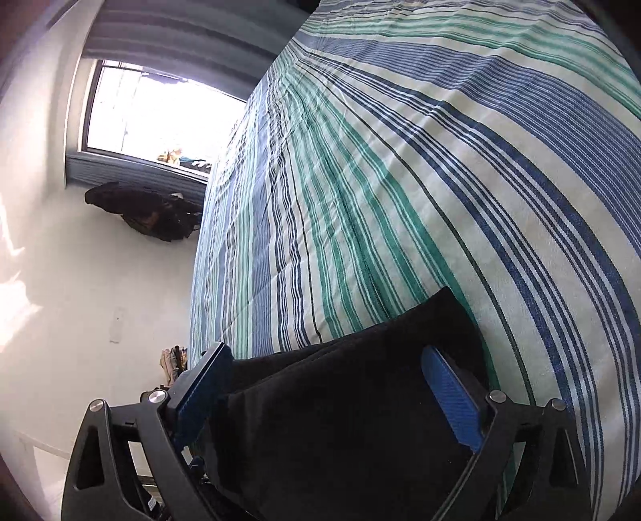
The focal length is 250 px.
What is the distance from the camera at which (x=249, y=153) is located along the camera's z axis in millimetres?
628

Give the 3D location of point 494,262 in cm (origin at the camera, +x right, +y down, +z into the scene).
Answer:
(8.0, -0.6, 9.6)

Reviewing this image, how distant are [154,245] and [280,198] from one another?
2.525m

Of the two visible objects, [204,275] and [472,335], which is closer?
[472,335]

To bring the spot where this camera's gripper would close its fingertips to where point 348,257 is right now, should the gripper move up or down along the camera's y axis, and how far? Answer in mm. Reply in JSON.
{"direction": "up", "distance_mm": 50}

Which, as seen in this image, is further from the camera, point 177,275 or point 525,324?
point 177,275

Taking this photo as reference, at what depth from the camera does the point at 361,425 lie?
4.91 inches

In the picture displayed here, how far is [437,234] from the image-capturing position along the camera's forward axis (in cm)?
12.7

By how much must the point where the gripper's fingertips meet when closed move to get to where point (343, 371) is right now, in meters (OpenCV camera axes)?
(0.010, 0.019, 0.006)

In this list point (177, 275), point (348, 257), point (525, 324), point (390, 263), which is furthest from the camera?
point (177, 275)

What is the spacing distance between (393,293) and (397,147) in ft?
0.381

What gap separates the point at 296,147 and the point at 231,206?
1.112 feet

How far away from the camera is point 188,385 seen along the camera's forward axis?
7.4cm

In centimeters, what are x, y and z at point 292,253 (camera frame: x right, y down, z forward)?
(-3.6, -2.5, 27.1)

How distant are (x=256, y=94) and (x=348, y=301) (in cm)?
134.1

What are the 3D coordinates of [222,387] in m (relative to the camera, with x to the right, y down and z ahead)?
(-0.045, 0.050, 0.095)

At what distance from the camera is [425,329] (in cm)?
10.9

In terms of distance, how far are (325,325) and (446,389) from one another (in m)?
0.113

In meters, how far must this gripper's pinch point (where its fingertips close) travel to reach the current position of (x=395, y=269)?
0.061

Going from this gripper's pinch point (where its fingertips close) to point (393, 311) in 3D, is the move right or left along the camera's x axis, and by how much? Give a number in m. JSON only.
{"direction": "right", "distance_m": 0.039}

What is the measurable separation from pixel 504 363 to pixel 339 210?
0.579 ft

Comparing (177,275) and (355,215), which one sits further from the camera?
(177,275)

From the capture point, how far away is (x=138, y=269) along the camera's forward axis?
1.913 metres

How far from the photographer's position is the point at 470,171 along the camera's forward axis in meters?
0.114

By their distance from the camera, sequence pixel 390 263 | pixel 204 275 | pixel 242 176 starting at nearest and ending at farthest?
pixel 390 263
pixel 242 176
pixel 204 275

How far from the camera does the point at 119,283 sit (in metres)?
1.709

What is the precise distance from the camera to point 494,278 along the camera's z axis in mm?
95
